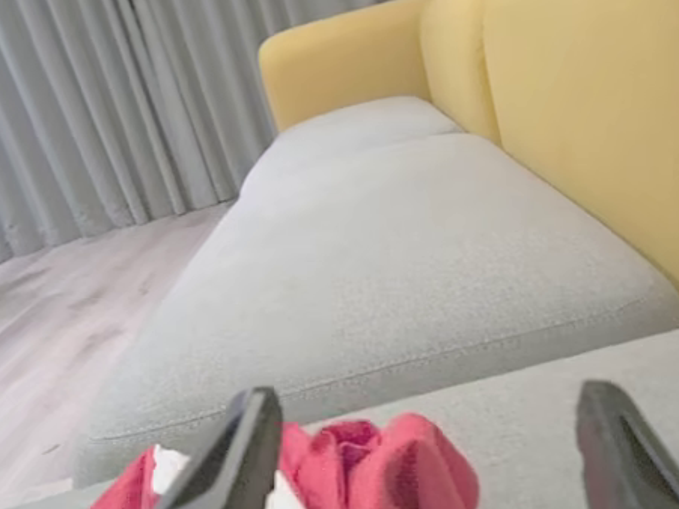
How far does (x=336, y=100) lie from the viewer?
2.773m

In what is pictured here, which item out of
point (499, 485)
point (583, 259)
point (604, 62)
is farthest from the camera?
point (604, 62)

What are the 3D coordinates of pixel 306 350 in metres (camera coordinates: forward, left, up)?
(0.638, 0.028, -0.082)

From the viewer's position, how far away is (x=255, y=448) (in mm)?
93

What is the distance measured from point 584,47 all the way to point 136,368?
0.590 metres

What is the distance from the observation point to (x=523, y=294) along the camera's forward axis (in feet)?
2.077

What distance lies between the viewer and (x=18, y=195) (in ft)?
12.338

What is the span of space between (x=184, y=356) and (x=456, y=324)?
0.829 ft

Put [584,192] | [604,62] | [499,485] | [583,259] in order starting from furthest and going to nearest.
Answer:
[584,192] → [604,62] → [583,259] → [499,485]

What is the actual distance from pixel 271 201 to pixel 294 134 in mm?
1224

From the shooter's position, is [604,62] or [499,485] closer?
[499,485]

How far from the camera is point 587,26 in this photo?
0.818 metres

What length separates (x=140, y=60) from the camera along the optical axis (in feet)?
11.834

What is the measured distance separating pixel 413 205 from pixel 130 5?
9.753 ft

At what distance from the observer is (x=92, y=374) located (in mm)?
1839

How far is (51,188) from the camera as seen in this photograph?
3754mm

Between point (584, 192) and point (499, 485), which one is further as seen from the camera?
point (584, 192)

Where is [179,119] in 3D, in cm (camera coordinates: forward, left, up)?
(366.7, 73.3, 61.6)

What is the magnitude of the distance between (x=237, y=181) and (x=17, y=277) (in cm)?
106.5

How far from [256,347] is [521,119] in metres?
0.793

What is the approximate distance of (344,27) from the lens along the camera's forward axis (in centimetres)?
275.1

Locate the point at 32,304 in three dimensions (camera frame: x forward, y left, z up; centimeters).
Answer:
(274.5, 107.9, -18.7)
